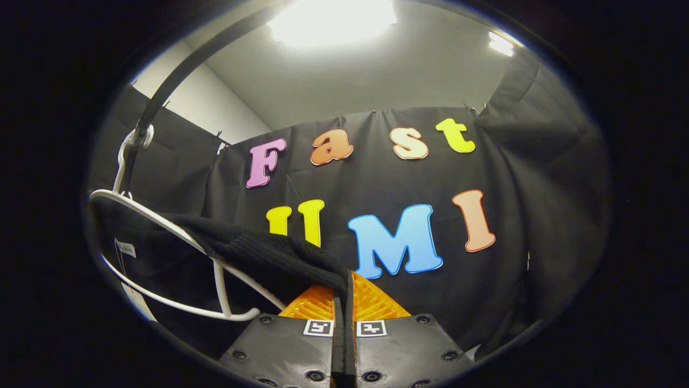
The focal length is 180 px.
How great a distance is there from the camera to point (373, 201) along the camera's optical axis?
660 millimetres

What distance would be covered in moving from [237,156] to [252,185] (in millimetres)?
332

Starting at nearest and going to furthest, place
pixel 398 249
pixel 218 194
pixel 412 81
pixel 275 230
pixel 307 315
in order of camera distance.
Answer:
pixel 307 315
pixel 398 249
pixel 275 230
pixel 218 194
pixel 412 81

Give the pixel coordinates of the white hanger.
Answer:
[170, 226]

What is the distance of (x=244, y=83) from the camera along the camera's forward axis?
1365mm

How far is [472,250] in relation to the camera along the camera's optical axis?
48.6 cm

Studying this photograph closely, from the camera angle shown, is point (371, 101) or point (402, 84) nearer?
point (402, 84)

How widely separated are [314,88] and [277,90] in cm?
47.0

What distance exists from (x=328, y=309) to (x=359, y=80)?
7.591 feet

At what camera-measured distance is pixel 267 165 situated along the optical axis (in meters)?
0.847

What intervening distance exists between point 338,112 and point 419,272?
2.376 metres

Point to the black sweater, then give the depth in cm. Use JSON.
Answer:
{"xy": [269, 259], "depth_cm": 10.7}

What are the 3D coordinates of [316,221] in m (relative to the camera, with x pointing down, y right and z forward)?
(0.104, -0.121, 0.674)

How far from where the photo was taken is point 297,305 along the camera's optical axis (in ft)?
0.274

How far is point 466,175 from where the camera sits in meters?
0.603

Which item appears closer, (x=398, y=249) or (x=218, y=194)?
(x=398, y=249)

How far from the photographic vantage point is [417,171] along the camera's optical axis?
0.666 metres

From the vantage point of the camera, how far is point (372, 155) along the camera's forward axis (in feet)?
2.459

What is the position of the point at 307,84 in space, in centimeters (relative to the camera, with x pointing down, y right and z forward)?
(-157.4, -48.1, 162.5)
